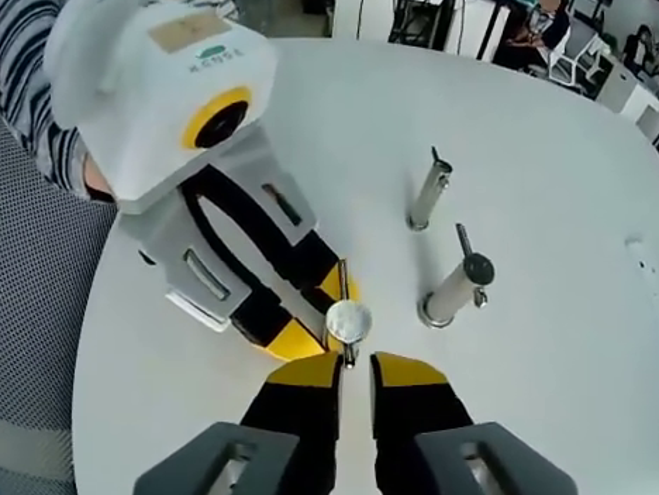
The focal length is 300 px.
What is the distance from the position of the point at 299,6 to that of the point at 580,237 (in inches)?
163.96

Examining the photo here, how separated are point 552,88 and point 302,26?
286.3cm

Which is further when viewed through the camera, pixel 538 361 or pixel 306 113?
pixel 306 113

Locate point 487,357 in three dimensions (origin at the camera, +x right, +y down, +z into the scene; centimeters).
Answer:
(10.7, 7.8, 17.5)

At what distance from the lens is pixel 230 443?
5.3 cm

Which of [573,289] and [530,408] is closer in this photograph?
[530,408]

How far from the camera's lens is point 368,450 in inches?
5.67

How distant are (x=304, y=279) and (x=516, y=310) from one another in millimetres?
164

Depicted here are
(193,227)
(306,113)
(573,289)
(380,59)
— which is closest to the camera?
(193,227)

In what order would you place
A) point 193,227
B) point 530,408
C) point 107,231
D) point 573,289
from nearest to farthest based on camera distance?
point 193,227
point 530,408
point 573,289
point 107,231

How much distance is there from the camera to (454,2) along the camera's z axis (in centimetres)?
53.6

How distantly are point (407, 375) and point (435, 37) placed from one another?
0.884 meters

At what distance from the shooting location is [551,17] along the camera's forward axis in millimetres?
1145

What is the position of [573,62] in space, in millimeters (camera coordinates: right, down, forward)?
(1918, -1399, 1383)

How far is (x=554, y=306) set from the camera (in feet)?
0.637

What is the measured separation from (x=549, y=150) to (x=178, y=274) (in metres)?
0.439

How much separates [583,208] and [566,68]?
2.424 meters

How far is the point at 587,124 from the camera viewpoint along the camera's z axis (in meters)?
0.390

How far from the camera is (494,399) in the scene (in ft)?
0.520

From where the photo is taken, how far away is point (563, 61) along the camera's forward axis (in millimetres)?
1446

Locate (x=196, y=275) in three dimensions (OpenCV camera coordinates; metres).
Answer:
(-0.056, 0.013, 0.118)

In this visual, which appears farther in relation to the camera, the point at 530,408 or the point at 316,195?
the point at 316,195

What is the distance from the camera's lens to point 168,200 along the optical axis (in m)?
0.113
